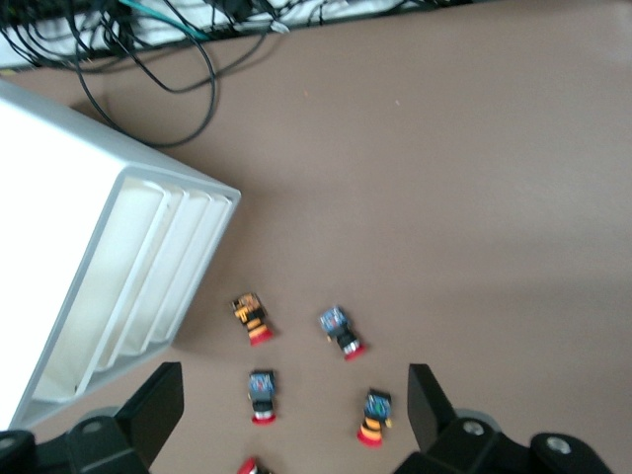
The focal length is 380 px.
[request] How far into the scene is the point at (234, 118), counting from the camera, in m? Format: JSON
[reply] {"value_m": 0.61}
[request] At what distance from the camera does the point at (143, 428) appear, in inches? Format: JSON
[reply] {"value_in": 5}
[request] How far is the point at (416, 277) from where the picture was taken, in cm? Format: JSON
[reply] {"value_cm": 57}
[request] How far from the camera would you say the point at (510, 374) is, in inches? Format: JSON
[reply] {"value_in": 22}
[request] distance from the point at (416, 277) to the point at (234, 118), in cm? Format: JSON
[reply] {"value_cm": 38}
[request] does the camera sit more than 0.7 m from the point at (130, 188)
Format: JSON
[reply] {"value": false}
